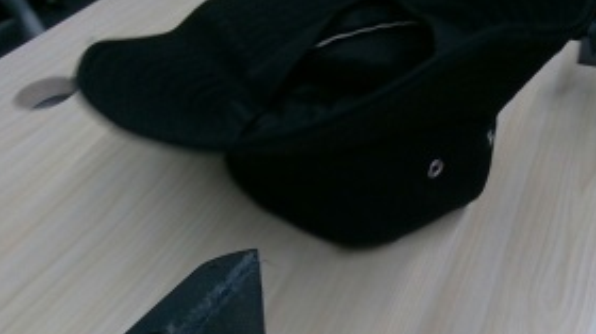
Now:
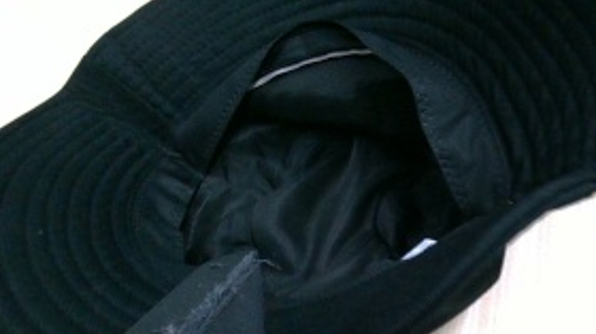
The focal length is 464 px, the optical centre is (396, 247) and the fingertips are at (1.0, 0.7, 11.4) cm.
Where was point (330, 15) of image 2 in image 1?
out of view
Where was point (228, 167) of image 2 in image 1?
[284, 109]
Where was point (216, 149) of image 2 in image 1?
[277, 91]
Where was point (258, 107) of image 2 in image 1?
[316, 65]
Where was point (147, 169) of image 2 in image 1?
[223, 92]
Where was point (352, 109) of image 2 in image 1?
[387, 72]
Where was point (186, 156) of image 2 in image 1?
[253, 93]
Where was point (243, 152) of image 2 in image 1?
[298, 100]
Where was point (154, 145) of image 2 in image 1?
[231, 80]
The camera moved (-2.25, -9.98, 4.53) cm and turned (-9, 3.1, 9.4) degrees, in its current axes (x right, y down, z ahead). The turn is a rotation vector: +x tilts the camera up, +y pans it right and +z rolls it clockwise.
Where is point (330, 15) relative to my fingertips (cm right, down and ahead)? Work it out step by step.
Match in image 1: out of view, so can't triangulate
Estimated depth ≈ 27.3 cm
Right of the camera = (x - centre x) * depth / focal length = (330 - 396) * 27.3 / 464 = -3.9 cm
Down from the camera = (y - centre y) * depth / focal length = (15 - 247) * 27.3 / 464 = -13.7 cm
From the fingertips = (right, down, depth) - fingertips = (-3.9, -13.7, 27.3) - (1.0, 0.7, 11.4) = (-4.9, -14.4, 15.9) cm
Between the fingers? no
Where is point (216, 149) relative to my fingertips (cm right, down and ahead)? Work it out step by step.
Match in image 1: (277, 91)
Lens distortion: small
Corrected for the turn = (277, 91) rotated by (9, -3.1, -9.4) degrees = (209, 28)
Parallax in y = 28 - 149 = -121 px
Pixels from centre = 28 - 247 = -219 px
Depth = (focal length * move down - pixels from centre * move ahead) / parallax = (464 * (-9.98) - (-219) * 4.53) / (-121) = (-4630.72 - (-992.07)) / (-121) = -3638.65 / (-121) = 30.1 cm
Right of the camera = (x - centre x) * depth / focal length = (216 - 396) * 30.1 / 464 = -11.7 cm
Down from the camera = (y - centre y) * depth / focal length = (149 - 247) * 30.1 / 464 = -6.4 cm
From the fingertips = (right, down, depth) - fingertips = (-11.7, -6.4, 30.1) - (1.0, 0.7, 11.4) = (-12.7, -7.1, 18.7) cm
Between the fingers? no
